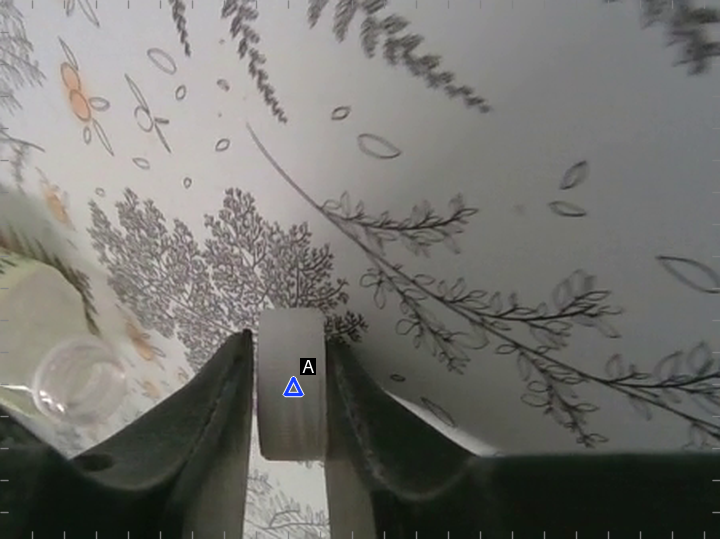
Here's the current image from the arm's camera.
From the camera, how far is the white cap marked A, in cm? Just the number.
14
